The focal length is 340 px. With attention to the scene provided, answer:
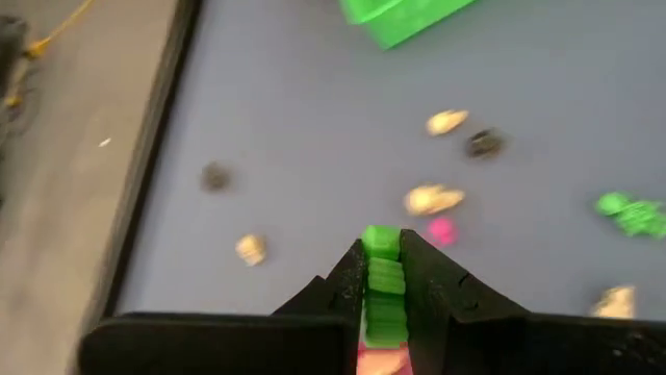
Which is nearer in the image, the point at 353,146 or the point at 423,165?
the point at 423,165

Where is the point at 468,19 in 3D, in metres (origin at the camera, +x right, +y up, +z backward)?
(0.105, 0.136, -0.264)

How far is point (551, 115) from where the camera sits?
0.743 feet

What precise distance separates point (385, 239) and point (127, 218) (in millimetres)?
333

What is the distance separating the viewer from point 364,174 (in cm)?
26.8

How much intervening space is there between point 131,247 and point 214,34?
244mm

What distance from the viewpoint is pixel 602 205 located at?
198mm

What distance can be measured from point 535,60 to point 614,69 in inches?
1.84

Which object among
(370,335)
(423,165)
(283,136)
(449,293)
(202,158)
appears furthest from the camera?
(202,158)

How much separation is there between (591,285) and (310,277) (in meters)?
0.19

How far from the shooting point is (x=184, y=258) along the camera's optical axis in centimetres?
31.9

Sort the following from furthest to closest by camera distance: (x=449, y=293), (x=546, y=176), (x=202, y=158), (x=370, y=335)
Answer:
(x=202, y=158), (x=546, y=176), (x=370, y=335), (x=449, y=293)

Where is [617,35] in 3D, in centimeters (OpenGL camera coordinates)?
(18.7, 10.3, -22.2)

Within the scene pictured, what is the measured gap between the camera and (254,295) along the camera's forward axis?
28.2 centimetres

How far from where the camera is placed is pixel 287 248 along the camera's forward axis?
0.918 feet

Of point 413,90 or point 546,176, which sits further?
point 413,90

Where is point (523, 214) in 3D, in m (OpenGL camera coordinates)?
(0.123, -0.015, -0.220)

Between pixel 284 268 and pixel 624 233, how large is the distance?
23.1 cm

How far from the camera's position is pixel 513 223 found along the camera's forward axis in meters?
0.22

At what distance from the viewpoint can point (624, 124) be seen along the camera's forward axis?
20.9 centimetres

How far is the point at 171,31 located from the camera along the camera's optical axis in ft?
1.26

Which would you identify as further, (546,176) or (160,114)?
(160,114)

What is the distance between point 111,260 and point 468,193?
0.34 metres
